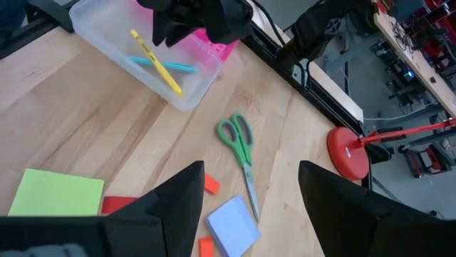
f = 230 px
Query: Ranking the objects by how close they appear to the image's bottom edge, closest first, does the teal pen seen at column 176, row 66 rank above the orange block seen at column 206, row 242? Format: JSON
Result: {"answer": "no"}
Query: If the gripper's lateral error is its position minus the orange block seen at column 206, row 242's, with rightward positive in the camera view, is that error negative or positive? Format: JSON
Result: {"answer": "positive"}
